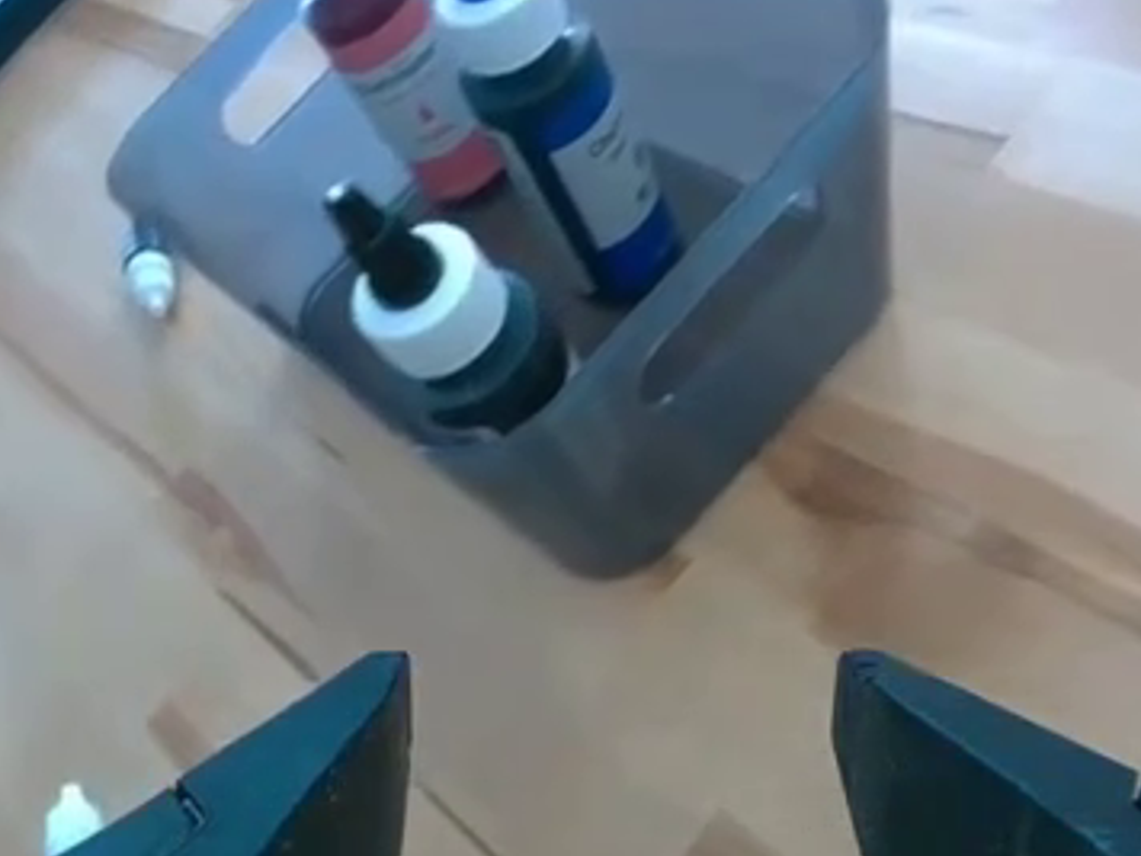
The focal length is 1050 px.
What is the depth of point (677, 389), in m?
0.22
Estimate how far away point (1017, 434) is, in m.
0.24
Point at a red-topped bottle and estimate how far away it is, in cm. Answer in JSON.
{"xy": [370, 17], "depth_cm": 29.4}
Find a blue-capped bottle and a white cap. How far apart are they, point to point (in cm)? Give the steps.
Blue-capped bottle: at (527, 49), depth ≈ 23.3 cm
White cap: at (427, 338), depth ≈ 19.6 cm
Offset across the image ≈ 7.4 cm
Depth offset = 23.3 - 19.6 = 3.7 cm
Distance = √(offset across the image² + depth offset²) = √(7.4² + 3.7²) = 8.3 cm
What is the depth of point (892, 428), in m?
0.26
